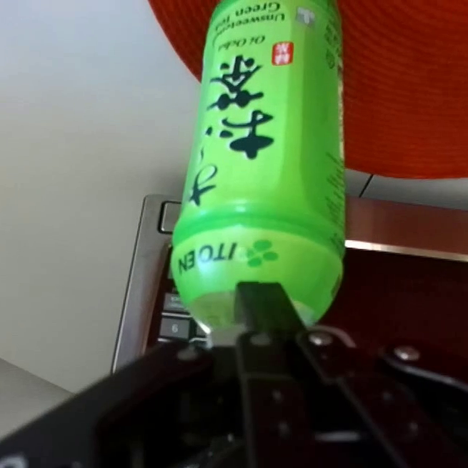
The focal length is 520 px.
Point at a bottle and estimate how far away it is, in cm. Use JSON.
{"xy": [260, 226], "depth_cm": 16.7}
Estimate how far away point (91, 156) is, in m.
0.379
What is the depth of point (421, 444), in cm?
8.4
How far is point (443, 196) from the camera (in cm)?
36.7
